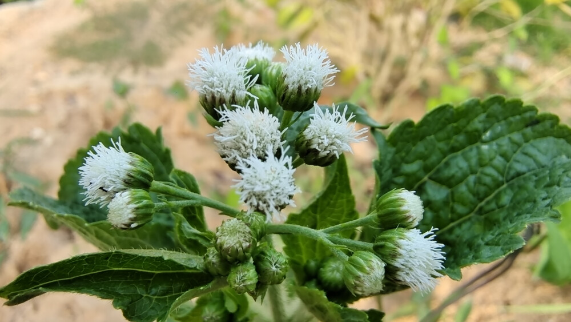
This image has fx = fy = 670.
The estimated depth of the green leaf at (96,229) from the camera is 0.070 m.
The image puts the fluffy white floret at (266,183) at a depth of 0.059 m.
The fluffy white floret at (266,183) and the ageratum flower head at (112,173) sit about 0.015 m from each other.
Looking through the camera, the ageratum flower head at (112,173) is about 0.063 m away.
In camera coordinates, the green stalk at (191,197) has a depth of 0.065 m.
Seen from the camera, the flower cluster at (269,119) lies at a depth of 0.063 m.
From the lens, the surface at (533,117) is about 0.076 m away.
